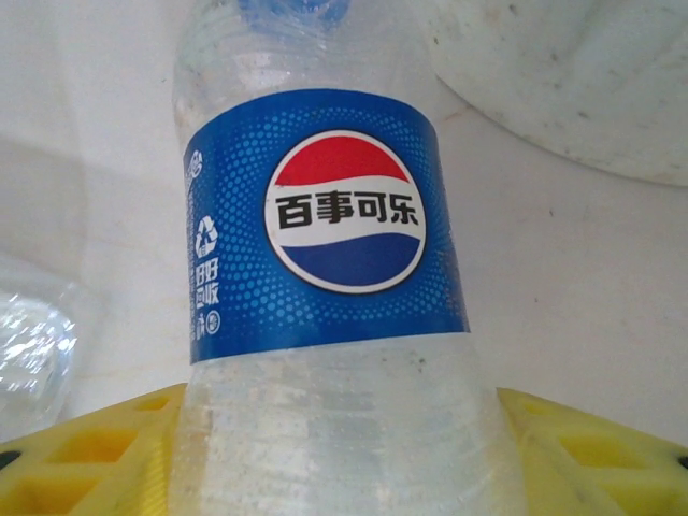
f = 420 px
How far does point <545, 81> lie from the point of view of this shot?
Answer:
8.8 cm
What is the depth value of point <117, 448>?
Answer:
6.9 cm
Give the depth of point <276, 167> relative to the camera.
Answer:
7.2 cm
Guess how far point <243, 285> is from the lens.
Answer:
7.0 cm
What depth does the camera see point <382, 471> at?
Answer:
6.2 cm
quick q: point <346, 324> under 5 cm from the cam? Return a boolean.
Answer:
False
